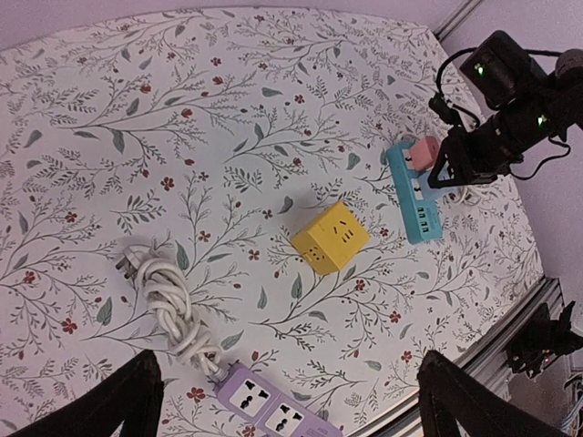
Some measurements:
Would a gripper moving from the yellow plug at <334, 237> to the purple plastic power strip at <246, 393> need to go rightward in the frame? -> No.
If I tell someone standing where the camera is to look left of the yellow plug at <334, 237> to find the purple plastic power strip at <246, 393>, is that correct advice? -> Yes.
